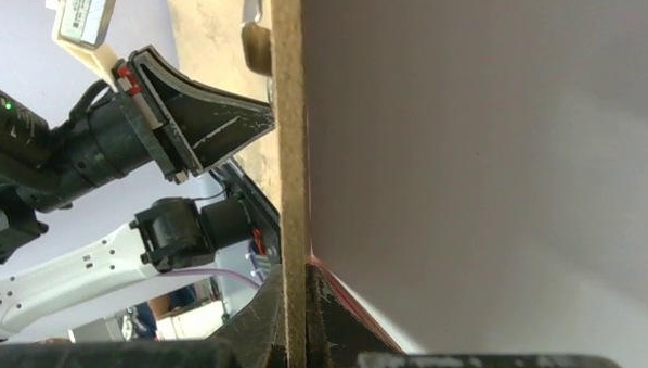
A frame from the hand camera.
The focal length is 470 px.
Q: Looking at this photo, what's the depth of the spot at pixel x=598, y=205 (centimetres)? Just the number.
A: 18.5
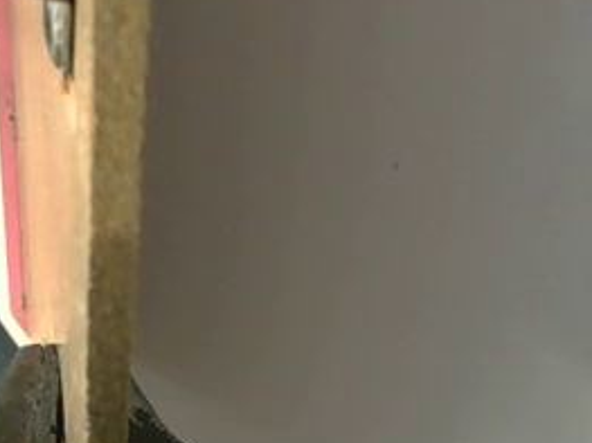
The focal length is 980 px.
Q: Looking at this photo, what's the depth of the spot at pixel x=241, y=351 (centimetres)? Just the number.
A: 32.2
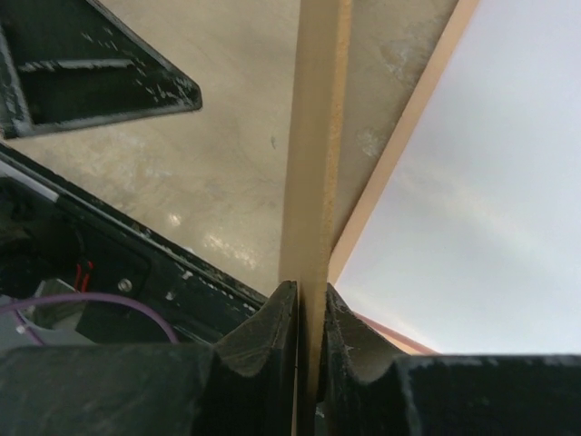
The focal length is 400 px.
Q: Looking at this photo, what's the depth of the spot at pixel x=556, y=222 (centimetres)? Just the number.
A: 34.5
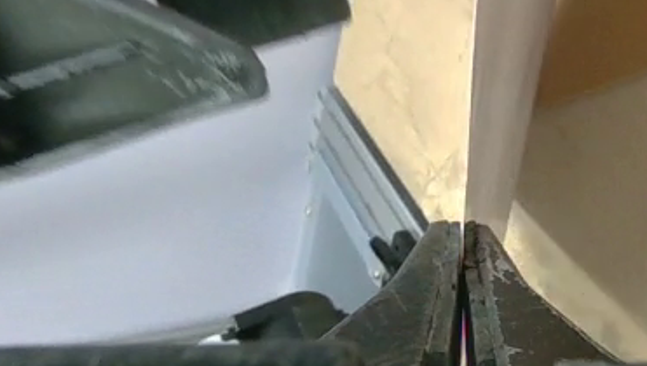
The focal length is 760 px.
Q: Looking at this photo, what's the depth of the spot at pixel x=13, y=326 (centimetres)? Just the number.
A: 80.2
